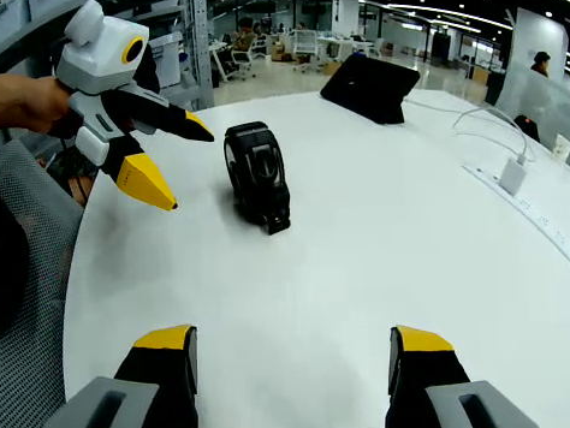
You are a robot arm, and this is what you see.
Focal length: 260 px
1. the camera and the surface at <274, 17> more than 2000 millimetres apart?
Yes.
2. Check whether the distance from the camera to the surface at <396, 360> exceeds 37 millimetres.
Yes.
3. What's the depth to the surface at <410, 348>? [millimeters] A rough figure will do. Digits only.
79
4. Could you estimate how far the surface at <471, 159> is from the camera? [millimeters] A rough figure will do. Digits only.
373
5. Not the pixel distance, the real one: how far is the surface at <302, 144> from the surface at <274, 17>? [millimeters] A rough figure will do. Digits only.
6077
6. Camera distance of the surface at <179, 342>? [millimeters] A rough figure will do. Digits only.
85
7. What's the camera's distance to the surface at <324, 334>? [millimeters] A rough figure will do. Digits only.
171
